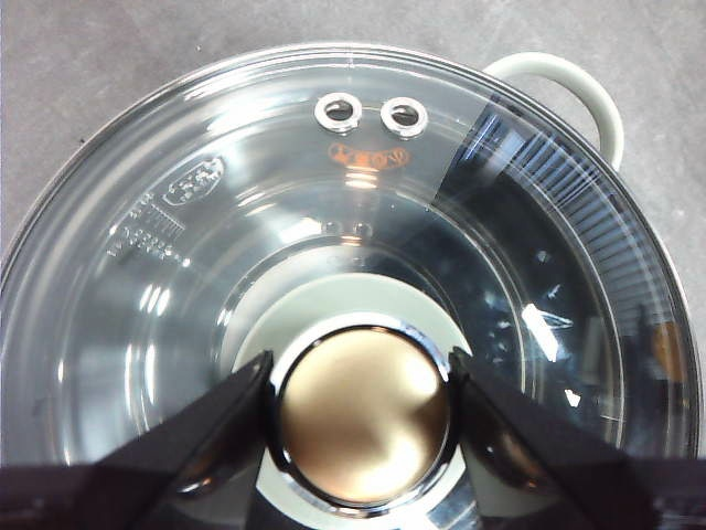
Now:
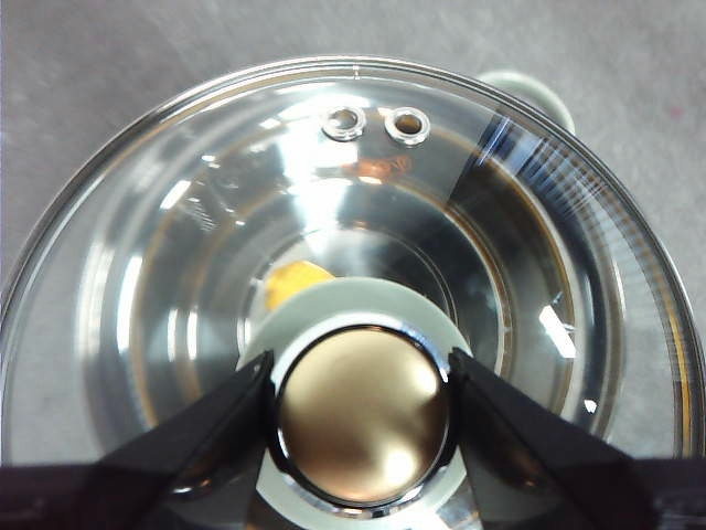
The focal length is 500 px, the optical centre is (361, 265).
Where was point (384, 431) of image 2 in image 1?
moved
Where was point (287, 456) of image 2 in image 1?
moved
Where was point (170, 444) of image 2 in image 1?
on the gripper
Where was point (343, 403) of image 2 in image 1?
moved
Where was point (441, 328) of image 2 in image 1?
moved
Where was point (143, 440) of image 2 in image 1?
on the gripper
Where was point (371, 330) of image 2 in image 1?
moved
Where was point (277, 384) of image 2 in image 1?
moved
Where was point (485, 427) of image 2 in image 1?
on the gripper
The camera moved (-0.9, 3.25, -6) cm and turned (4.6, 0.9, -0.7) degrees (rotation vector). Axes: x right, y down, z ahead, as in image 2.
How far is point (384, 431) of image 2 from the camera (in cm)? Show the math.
Match in image 1: it moved, so can't triangulate
Estimated depth ≈ 10.6 cm
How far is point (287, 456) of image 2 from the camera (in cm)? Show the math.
Match in image 1: it moved, so can't triangulate
Estimated depth ≈ 10.7 cm
